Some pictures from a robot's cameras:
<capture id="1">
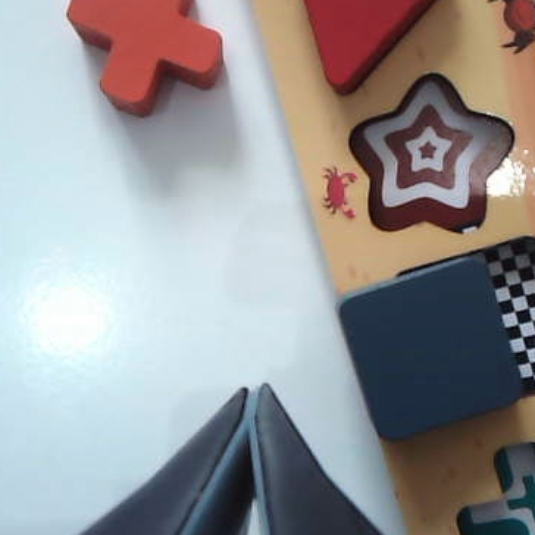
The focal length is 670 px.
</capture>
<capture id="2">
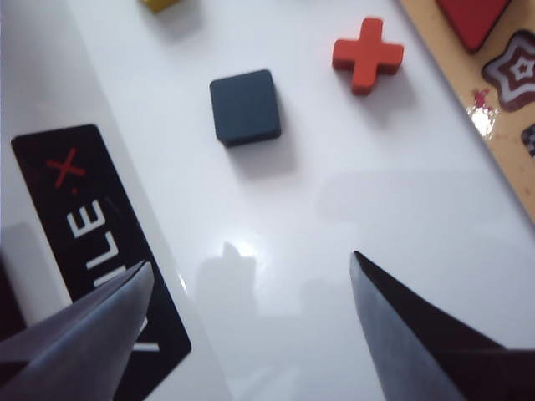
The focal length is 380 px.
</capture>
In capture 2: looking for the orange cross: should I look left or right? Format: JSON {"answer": "right"}
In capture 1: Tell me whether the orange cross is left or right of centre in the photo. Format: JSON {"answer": "left"}
